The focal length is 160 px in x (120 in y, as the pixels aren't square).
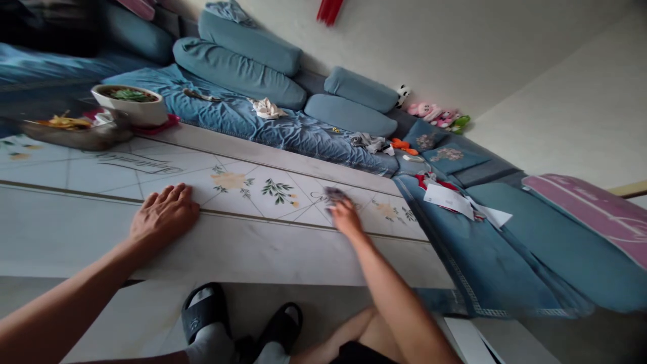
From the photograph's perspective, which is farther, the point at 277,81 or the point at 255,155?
the point at 277,81

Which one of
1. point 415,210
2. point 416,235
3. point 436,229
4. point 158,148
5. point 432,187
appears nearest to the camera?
point 158,148

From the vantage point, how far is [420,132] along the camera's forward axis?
1.571 metres

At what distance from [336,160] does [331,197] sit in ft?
1.973

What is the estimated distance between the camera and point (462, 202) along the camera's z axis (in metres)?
1.027

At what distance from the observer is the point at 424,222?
36.22 inches

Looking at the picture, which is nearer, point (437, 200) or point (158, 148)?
point (158, 148)

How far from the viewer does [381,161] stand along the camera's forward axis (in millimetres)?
1161

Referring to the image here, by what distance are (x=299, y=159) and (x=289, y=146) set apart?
0.363 metres

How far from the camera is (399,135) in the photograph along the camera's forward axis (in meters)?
1.609

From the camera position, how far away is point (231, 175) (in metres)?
0.498

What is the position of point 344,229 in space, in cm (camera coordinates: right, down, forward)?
(8.1, 18.3, 45.1)

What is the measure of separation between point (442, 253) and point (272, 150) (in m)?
1.055

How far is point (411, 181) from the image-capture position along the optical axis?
3.701 feet

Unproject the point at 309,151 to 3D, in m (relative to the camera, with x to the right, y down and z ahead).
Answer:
(-0.040, -0.259, 1.046)

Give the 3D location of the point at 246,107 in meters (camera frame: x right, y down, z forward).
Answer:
(-0.451, -0.630, 1.020)

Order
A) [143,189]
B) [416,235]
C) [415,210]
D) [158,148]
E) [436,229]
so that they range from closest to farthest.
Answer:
[143,189]
[158,148]
[416,235]
[436,229]
[415,210]

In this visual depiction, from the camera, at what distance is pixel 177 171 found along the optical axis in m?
0.444

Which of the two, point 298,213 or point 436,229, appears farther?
point 436,229

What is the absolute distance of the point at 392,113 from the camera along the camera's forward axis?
1497 millimetres

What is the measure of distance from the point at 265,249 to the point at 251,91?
1.363m

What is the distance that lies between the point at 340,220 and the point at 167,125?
2.404 feet

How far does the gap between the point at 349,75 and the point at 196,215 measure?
1.504m
